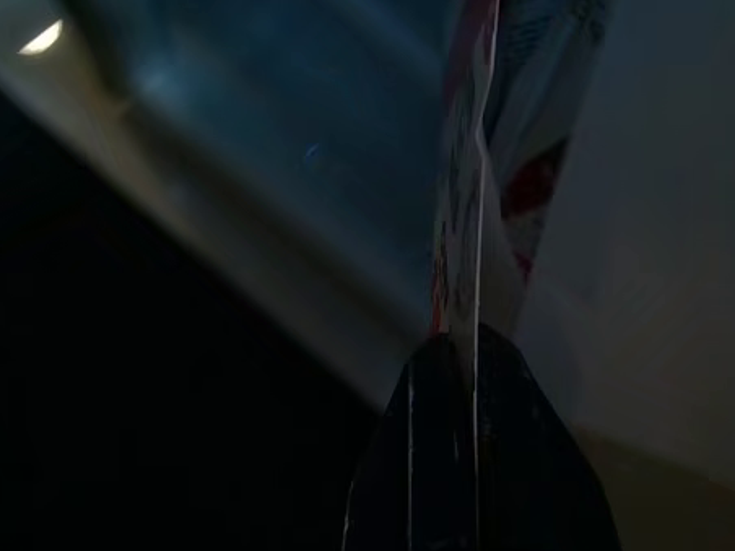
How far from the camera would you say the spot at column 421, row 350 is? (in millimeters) About 97 mm
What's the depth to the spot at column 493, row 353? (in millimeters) About 84 mm
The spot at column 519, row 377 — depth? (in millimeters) About 82 mm
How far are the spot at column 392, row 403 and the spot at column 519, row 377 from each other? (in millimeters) About 17 mm
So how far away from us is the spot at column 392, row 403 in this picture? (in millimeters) About 88 mm
